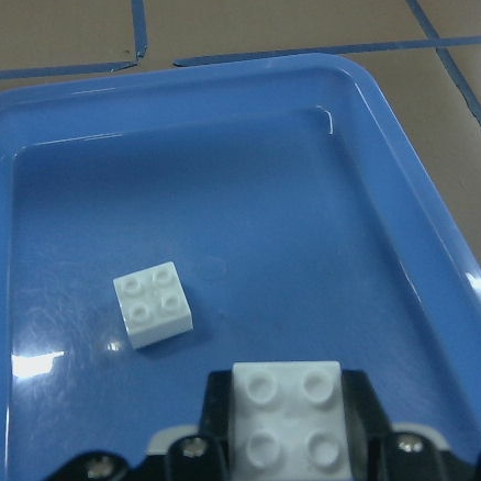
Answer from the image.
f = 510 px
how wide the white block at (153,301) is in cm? ~3.1 centimeters.
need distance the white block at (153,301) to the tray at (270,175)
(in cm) ~12.0 centimeters.
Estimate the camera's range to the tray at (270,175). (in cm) ~33.0 centimeters.
